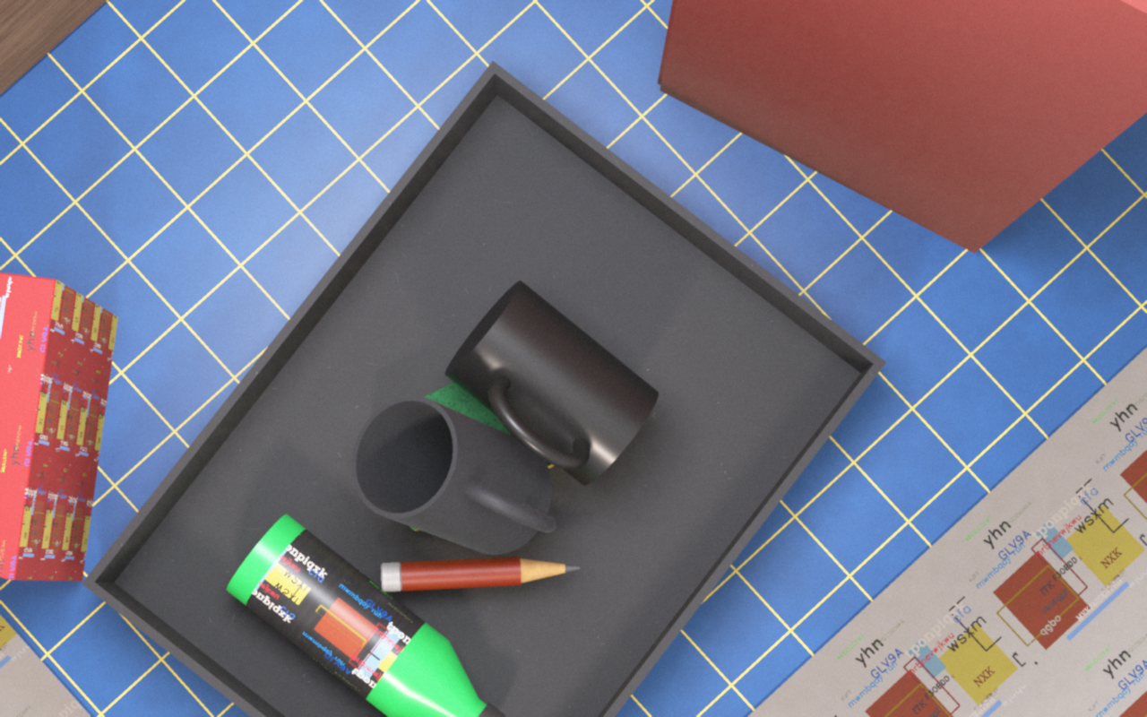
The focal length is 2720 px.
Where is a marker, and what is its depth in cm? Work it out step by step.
Position in the image: (466, 573)
Endpoints: (382, 577), (579, 567)
Apparent size = sqrt((579 - 382)^2 + (577 - 567)^2) = 197 px
Real size: about 12.0 cm
Depth = focal length * real size / apparent size = 2720 * 12.0 / 197 = 165.7 cm
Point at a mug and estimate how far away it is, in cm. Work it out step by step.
Position in the image: (478, 485)
Endpoints: (357, 439), (548, 510)
Apparent size = sqrt((548 - 357)^2 + (510 - 439)^2) = 204 px
Real size: about 12.6 cm
Depth = focal length * real size / apparent size = 2720 * 12.6 / 204 = 168.0 cm
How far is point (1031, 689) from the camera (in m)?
2.456
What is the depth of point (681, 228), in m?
1.686
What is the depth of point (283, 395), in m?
1.707
